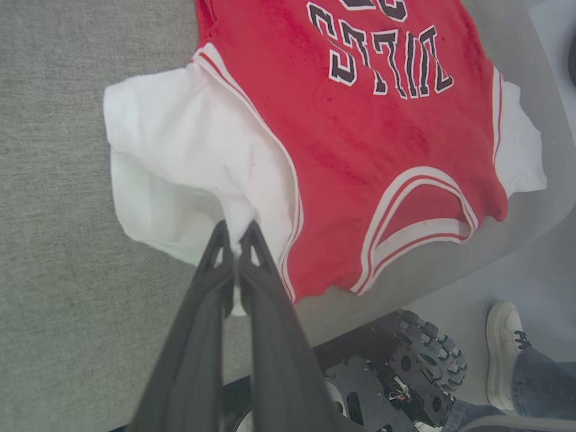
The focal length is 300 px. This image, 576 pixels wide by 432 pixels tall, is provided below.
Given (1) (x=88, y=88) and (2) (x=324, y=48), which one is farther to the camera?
(2) (x=324, y=48)

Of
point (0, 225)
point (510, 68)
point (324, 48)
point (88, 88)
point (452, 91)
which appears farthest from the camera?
point (510, 68)

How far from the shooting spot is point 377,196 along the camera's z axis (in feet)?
0.78

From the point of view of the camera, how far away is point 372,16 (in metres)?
0.25

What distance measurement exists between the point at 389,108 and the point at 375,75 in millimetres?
30

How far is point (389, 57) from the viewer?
0.849 feet

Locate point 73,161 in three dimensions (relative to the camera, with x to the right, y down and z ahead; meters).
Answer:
(-0.109, -0.028, 0.134)

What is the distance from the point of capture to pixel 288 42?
0.20 metres

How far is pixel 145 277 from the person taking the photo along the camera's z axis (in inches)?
6.00

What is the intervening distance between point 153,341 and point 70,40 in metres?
0.17

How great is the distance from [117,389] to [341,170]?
0.20m

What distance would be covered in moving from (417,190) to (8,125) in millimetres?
280

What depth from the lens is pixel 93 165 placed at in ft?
0.46

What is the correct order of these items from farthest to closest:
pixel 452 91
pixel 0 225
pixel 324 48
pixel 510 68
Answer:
1. pixel 510 68
2. pixel 452 91
3. pixel 324 48
4. pixel 0 225

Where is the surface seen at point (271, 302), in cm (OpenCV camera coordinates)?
(-0.4, 2.1, 7.2)

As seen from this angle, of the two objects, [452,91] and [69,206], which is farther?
[452,91]

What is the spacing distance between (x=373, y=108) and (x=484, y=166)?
0.14 m

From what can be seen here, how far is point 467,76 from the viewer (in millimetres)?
313

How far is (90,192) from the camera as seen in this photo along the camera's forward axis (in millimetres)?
138

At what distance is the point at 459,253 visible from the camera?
31.2 centimetres

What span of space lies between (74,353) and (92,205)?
0.08m

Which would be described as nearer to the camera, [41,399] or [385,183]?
[41,399]

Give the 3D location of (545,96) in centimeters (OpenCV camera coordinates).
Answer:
(37.8, -17.6, 45.8)
